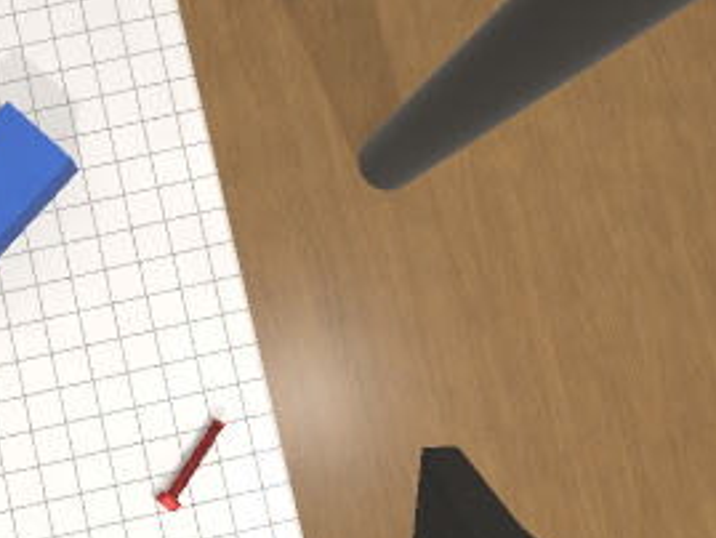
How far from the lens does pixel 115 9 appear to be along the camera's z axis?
0.374m

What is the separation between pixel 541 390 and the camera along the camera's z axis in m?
1.349

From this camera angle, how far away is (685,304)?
140.5 centimetres

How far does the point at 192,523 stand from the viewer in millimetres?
366

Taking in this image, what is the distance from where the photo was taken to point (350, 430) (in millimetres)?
1283

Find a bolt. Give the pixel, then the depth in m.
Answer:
(190, 470), 0.360 m
